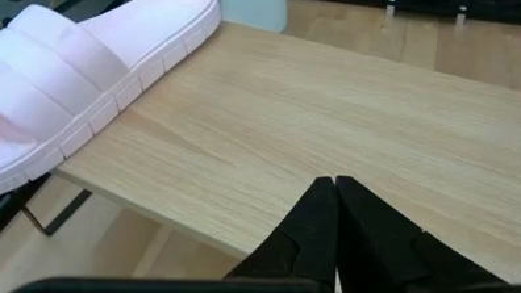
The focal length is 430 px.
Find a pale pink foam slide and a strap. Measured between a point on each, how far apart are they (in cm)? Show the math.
Pale pink foam slide: pixel (54, 75), depth ≈ 26.7 cm
Strap: pixel (40, 22), depth ≈ 28.1 cm
Gap in the image plane ≈ 4.1 cm
Depth gap = 28.1 − 26.7 = 1.4 cm
Distance = √(gap in the image plane² + depth gap²) = √(4.1² + 1.4²) = 4.3 cm
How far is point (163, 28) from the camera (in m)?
0.331
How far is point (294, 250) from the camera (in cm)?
6.7
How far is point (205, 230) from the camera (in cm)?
24.0
